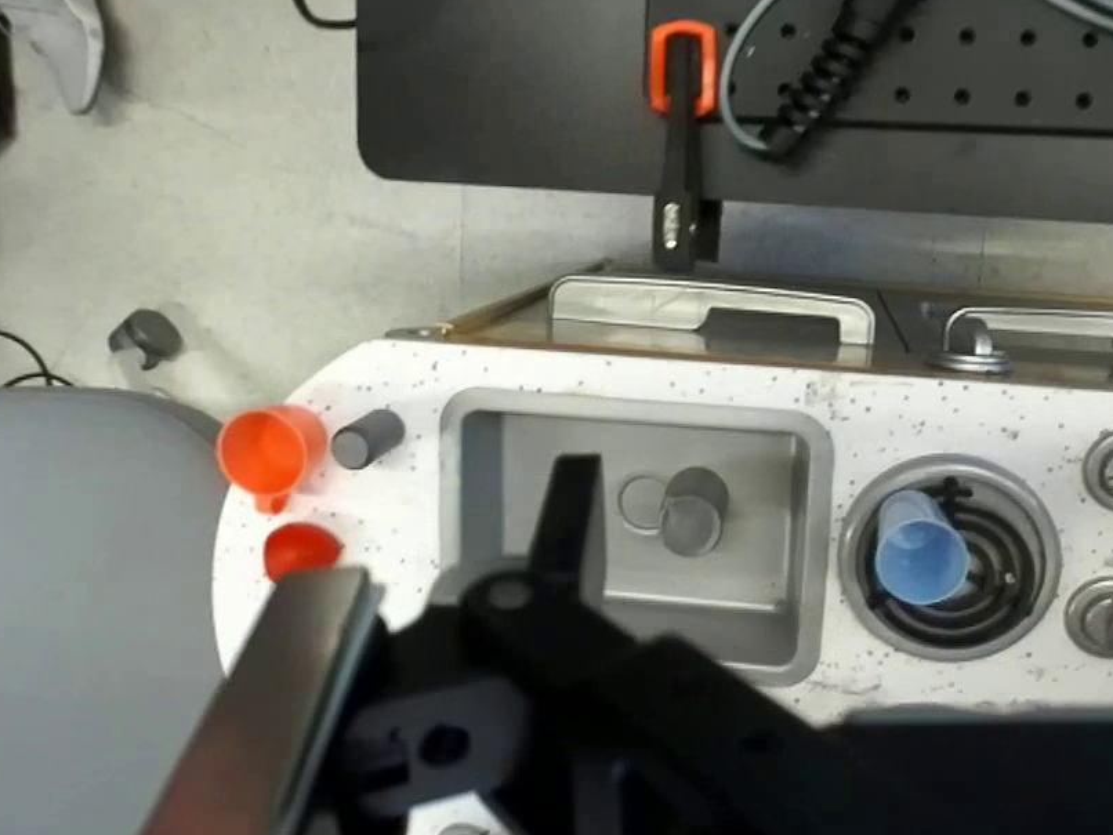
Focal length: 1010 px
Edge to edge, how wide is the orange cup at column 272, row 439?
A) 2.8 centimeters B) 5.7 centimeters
B
